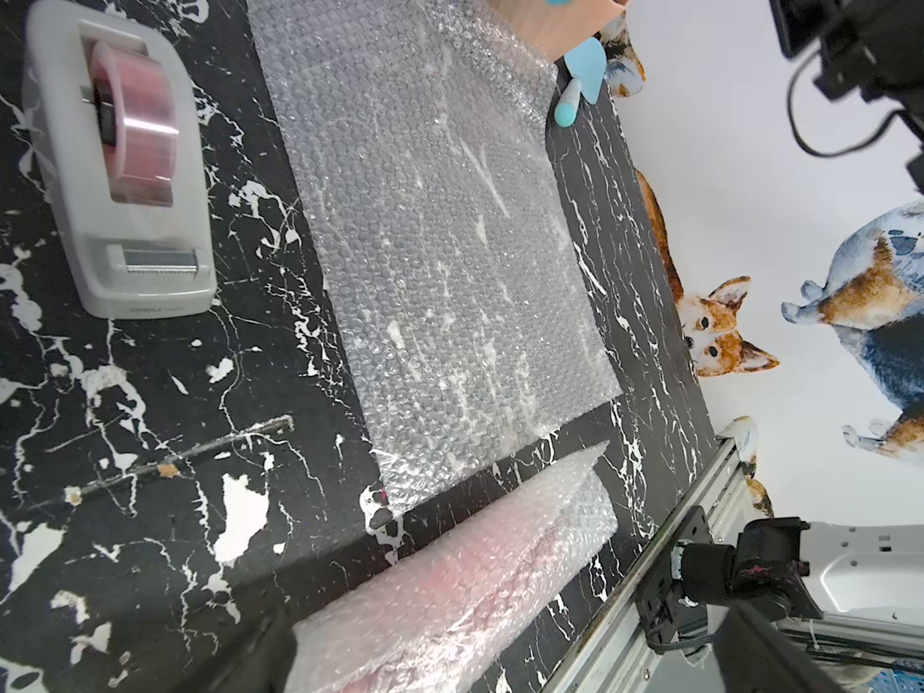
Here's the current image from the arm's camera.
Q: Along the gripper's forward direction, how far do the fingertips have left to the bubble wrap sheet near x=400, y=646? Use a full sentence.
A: Ignoring sideways offset, the bubble wrap sheet near x=400, y=646 is ahead of the fingertips along the tool axis by 3.0 in.
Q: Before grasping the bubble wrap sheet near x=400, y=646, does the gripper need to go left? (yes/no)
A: yes
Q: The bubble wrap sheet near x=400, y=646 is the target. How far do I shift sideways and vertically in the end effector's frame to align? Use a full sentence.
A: In the gripper's own frame, pointing the fingers straight at the bubble wrap sheet near x=400, y=646 calls for a shift of 2.1 in to the left and 4.7 in down.
